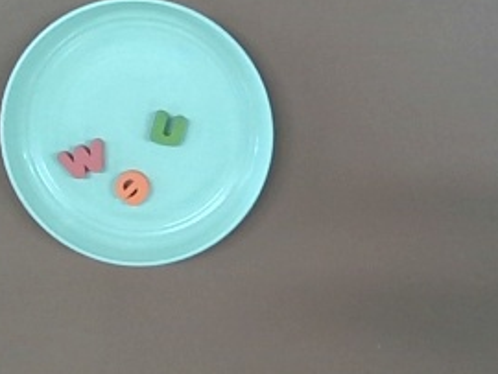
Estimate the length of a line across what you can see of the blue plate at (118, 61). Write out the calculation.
Actual span ≈ 19.7 cm
Edges: (0, 131), (272, 131)
Span in pixels = 272 - 0 = 272 px
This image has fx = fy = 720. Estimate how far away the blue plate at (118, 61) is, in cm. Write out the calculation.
Distance from the camera = focal length · actual span / span in pixels = 720 · 19.7 / 272 = 52.1 cm
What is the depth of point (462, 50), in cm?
53.2
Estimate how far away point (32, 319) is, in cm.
58.1
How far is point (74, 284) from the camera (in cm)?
57.4
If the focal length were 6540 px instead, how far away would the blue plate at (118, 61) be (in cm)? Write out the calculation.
Distance from the camera = focal length · actual span / span in pixels = 6540 · 19.7 / 272 = 473.7 cm
